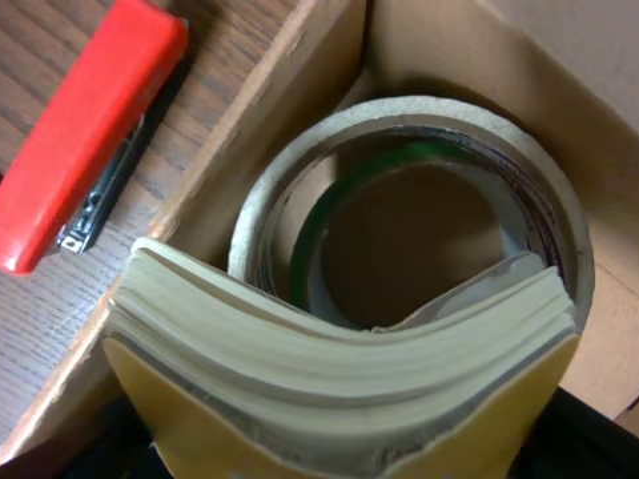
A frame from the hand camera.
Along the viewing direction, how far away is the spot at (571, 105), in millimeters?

82 mm

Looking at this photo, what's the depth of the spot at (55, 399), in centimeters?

8.9 cm

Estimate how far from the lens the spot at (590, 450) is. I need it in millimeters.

58 mm

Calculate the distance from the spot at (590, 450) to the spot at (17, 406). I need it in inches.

9.1 in

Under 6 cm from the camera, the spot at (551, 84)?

no

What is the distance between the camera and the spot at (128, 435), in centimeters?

7.0 cm

